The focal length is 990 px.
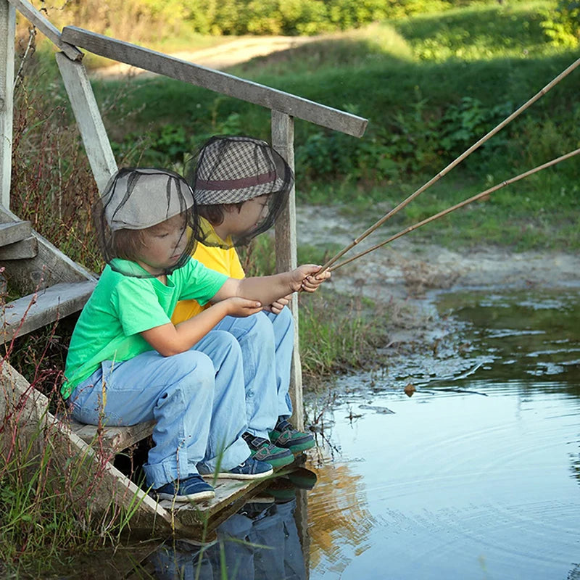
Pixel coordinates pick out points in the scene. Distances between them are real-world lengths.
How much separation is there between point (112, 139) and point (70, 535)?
8042mm

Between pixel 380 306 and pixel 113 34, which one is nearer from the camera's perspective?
pixel 380 306

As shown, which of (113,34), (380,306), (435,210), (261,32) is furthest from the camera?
(261,32)

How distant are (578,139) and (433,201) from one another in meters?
1.70

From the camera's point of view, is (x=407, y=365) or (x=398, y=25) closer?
(x=407, y=365)

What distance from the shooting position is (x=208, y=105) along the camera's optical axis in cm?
1149

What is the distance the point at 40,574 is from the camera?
3162 millimetres

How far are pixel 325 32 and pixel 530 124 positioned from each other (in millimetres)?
13141

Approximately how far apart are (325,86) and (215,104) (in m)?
1.43

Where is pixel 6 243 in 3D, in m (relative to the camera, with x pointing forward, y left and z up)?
(4.26, 1.22, 0.20)

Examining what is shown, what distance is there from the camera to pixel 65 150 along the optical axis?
19.6 feet

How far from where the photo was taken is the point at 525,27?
1862cm

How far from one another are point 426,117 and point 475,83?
813 mm

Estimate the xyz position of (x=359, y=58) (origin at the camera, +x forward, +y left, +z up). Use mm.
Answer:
(15023, -1053, 3524)

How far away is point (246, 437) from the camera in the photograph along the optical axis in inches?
161

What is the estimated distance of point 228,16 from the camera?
76.5ft

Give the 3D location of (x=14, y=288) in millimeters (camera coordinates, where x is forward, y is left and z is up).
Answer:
(4535, 1264, 8)

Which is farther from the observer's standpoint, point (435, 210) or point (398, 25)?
point (398, 25)

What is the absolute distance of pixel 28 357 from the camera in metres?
4.16

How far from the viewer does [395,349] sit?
614cm

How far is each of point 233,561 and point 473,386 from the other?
2376mm

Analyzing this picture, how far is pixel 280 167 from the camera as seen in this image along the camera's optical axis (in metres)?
3.97

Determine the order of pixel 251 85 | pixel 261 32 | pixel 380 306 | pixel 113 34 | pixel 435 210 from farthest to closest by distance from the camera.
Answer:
1. pixel 261 32
2. pixel 113 34
3. pixel 435 210
4. pixel 380 306
5. pixel 251 85
